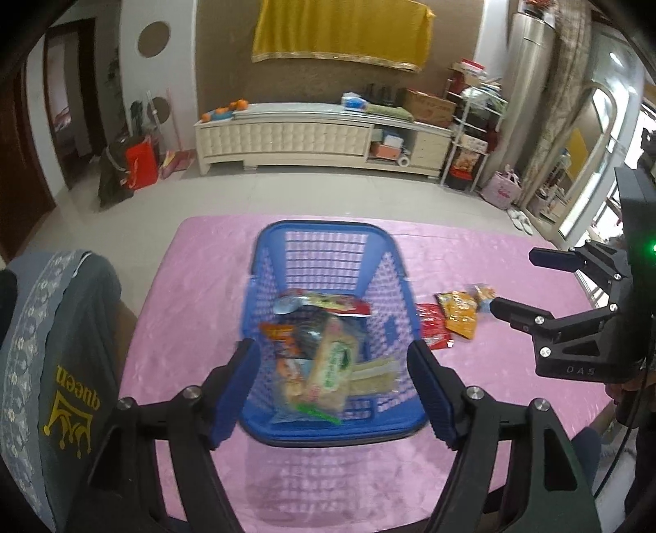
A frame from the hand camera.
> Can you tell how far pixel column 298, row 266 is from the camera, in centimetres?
About 36.5cm.
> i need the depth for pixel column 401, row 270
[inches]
It's roughly 11.3in from the lens.
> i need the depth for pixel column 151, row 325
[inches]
I'd say 12.7in.
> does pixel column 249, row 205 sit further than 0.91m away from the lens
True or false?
True
